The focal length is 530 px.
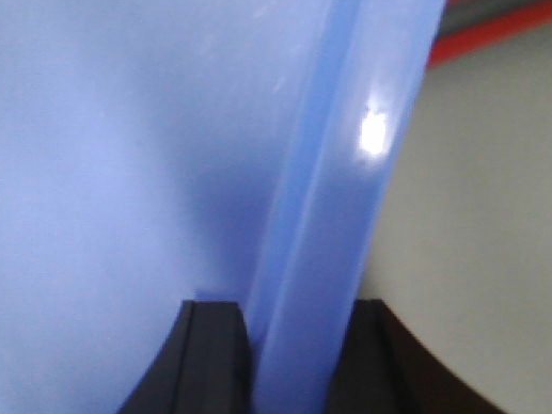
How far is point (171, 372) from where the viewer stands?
3.34 inches

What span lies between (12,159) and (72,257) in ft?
0.094

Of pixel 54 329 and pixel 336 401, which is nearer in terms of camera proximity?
pixel 336 401

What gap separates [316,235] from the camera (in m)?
0.102

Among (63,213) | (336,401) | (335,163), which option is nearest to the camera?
(336,401)

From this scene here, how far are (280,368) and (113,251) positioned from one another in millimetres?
61

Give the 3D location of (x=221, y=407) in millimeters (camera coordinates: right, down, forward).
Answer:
(-8, 29, 77)

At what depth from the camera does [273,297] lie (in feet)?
0.362

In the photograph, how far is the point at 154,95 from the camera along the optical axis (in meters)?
0.129

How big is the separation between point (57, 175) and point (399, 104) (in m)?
0.087

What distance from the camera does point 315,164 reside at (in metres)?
0.105

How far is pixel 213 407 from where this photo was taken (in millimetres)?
77

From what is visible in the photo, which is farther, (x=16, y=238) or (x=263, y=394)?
(x=16, y=238)

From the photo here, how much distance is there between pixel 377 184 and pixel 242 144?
40 mm

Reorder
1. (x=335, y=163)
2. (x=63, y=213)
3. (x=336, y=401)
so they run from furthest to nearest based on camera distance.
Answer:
1. (x=63, y=213)
2. (x=335, y=163)
3. (x=336, y=401)

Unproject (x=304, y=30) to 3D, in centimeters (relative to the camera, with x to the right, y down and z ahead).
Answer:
(0.7, -4.0, 12.0)

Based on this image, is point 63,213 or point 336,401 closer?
point 336,401

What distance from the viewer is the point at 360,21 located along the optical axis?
0.340 ft

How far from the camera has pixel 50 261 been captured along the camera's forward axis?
13.7 cm

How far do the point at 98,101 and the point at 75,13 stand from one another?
0.85 inches

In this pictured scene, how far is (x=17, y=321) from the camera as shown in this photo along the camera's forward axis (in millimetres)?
139

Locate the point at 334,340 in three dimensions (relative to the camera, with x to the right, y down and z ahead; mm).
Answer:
(10, 24, 94)

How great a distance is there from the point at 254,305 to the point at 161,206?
34 mm
